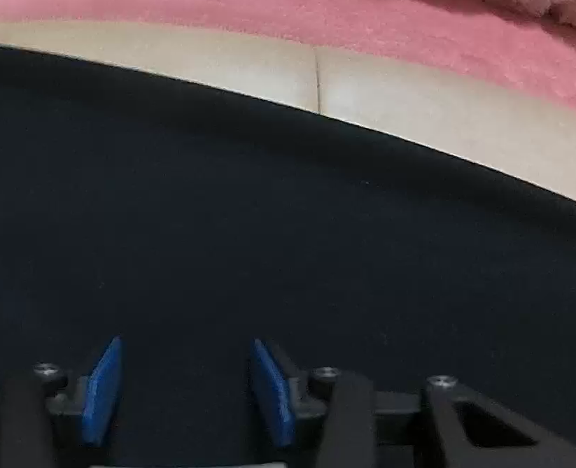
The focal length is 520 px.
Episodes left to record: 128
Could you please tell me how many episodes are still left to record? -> 128 episodes
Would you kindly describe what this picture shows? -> A gripper with blue-tipped fingers is held over a plain black surface, with pale tiles and a fuzzy pink material beyond it.
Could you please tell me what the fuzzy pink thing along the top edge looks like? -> It looks like a soft, plush pink fabric, perhaps a rug or a mat.
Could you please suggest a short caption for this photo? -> Gripper over a plain dark surface
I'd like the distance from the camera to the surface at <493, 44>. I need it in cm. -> 33.3cm.
